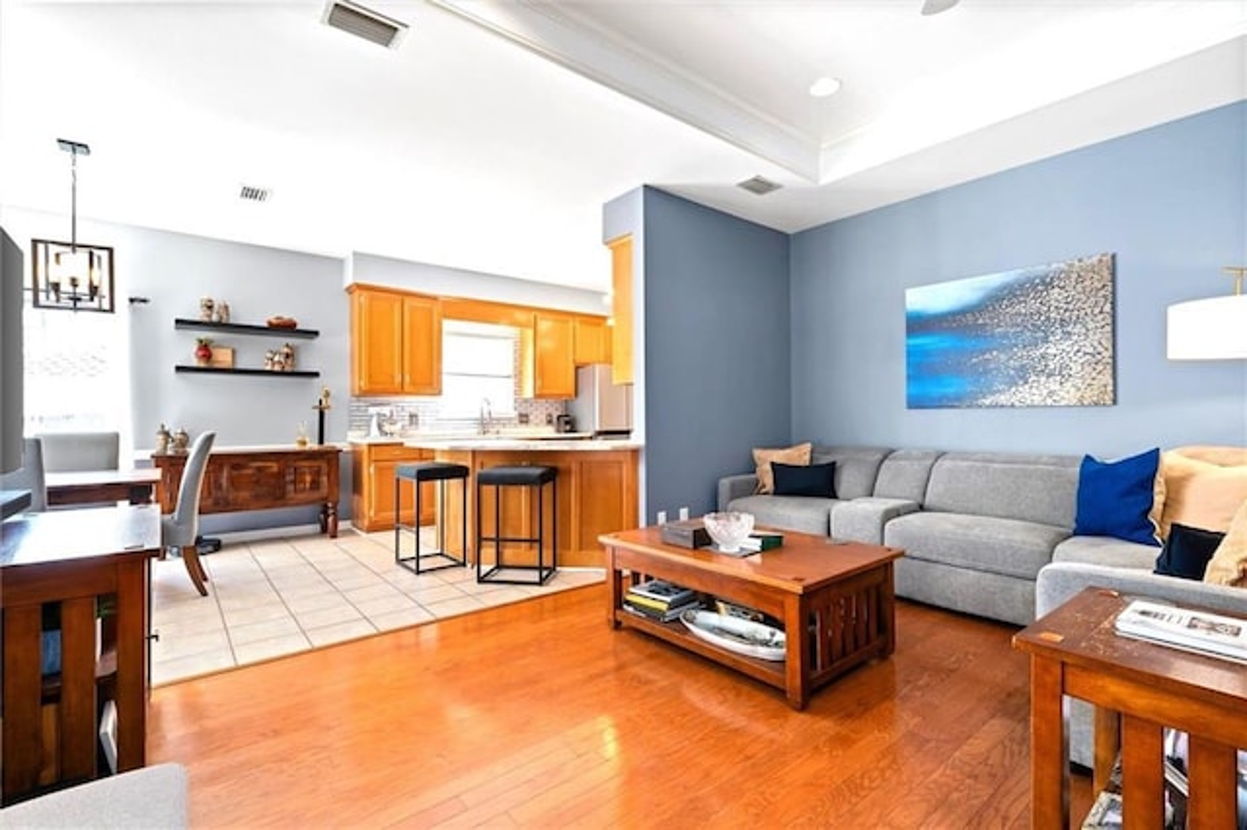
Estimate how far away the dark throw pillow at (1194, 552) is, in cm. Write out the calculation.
Edge pixels: (1154, 572), (1224, 533)
Physical size ≈ 23.6 cm
Size in the image = √((1224 - 1154)² + (572 - 533)²) = 80 px
Focal length ≈ 580 px
Depth = focal length · physical size / size in the image = 580 · 23.6 / 80 = 171.1 cm
